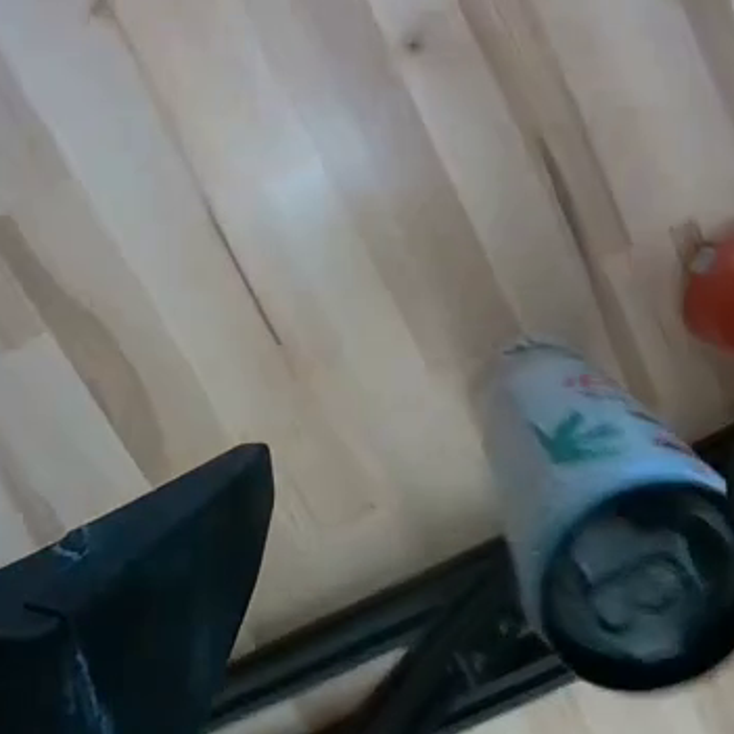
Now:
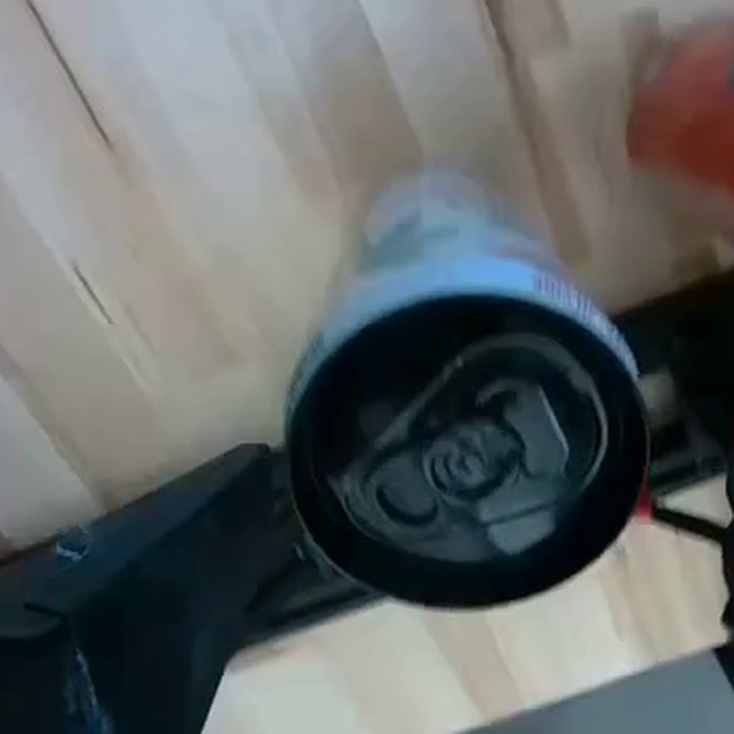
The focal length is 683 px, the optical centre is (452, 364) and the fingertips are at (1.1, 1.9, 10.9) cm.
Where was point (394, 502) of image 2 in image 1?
[603, 623]
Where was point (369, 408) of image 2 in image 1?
[588, 558]
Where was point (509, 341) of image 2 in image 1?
[676, 510]
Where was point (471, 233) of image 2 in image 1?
[630, 428]
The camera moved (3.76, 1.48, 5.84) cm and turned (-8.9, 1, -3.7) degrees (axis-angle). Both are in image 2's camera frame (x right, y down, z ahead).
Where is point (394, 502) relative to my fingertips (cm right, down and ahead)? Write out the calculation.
In image 1: (603, 623)
Lens distortion: small
Corrected for the turn = (603, 623) rotated by (8.9, -1, 3.7) degrees = (571, 515)
Disparity in x = 571 − 394 = 177 px
Pixels from centre = 571 − 452 = 119 px
Depth = (focal length × move right − pixels from centre × move ahead) ÷ disparity = (683 × 3.76 − 119 × 5.84) ÷ 177 = (2568.08 − 694.96) ÷ 177 = 1873.12 ÷ 177 = 10.6 cm
Right of the camera = (x − centre x) × depth ÷ focal length = (394 − 452) × 10.6 ÷ 683 = -0.9 cm
Down from the camera = (y − centre y) × depth ÷ focal length = (502 − 364) × 10.6 ÷ 683 = 2.1 cm
Offset = (right, down, depth) − fingertips = (-0.9, 2.1, 10.6) − (1.1, 1.9, 10.9) = (-2.0, 0.2, -0.3) cm
Between the fingers? yes
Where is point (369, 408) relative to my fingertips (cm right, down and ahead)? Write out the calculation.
In image 1: (588, 558)
Lens distortion: small
Corrected for the turn = (588, 558) rotated by (8.9, -1, 3.7) degrees = (563, 455)
Disparity in x = 563 − 369 = 194 px
Pixels from centre = 563 − 452 = 111 px
Depth = (focal length × move right − pixels from centre × move ahead) ÷ disparity = (683 × 3.76 − 111 × 5.84) ÷ 194 = (2568.08 − 648.24) ÷ 194 = 1919.84 ÷ 194 = 9.9 cm
Right of the camera = (x − centre x) × depth ÷ focal length = (369 − 452) × 9.9 ÷ 683 = -1.2 cm
Down from the camera = (y − centre y) × depth ÷ focal length = (408 − 364) × 9.9 ÷ 683 = 0.6 cm
Offset = (right, down, depth) − fingertips = (-1.2, 0.6, 9.9) − (1.1, 1.9, 10.9) = (-2.3, -1.3, -1.0) cm
Between the fingers? maybe
